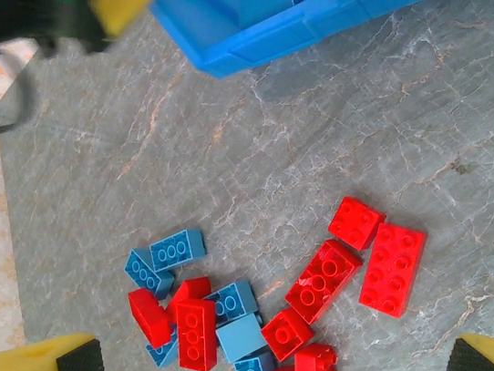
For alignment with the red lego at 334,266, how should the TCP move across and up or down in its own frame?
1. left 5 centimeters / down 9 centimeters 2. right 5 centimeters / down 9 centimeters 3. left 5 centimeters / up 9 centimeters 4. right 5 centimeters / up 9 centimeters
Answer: 2
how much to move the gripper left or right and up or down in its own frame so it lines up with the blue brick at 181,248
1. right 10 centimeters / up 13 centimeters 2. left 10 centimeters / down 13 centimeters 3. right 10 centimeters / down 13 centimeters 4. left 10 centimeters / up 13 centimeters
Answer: 2
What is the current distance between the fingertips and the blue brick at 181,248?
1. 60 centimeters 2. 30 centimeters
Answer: 2
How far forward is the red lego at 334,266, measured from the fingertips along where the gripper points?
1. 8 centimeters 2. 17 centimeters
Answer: 2
